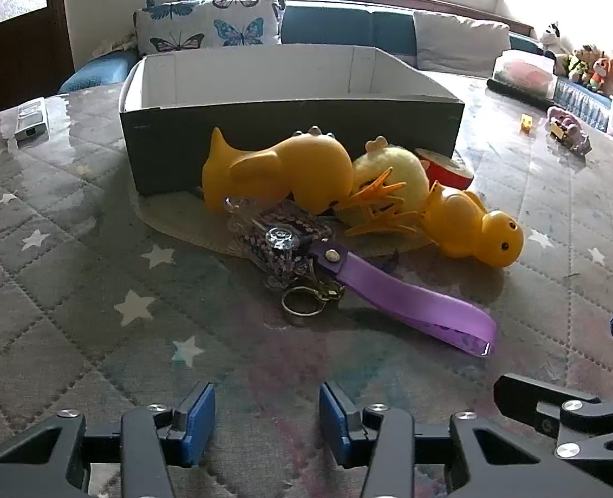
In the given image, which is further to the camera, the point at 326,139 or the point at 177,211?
the point at 177,211

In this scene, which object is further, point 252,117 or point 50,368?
point 252,117

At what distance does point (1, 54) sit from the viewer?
1.580 meters

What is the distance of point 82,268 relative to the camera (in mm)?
223

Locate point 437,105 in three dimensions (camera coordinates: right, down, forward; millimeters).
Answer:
(110, -120, 307)

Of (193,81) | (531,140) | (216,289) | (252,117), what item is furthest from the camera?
(531,140)

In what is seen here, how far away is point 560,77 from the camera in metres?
1.905

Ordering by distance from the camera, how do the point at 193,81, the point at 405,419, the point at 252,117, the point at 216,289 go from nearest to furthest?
1. the point at 405,419
2. the point at 216,289
3. the point at 252,117
4. the point at 193,81

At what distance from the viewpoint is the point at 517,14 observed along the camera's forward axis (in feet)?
7.477

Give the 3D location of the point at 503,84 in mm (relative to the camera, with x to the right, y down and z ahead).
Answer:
(376, -320, 654)

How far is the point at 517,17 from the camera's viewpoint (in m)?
2.285

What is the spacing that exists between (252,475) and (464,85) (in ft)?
2.348

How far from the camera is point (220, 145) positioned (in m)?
0.256

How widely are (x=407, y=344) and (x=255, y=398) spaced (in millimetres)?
80

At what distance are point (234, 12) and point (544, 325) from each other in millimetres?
1671

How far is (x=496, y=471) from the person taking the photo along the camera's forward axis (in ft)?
0.209

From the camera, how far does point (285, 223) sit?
22.3 centimetres

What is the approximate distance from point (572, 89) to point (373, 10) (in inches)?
46.97

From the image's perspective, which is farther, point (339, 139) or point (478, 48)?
point (478, 48)

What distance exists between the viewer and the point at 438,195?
245mm

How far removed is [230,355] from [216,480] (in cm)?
6.2

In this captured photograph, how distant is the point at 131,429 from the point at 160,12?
175.4 cm

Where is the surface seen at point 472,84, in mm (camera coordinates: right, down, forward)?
(314, -315, 668)
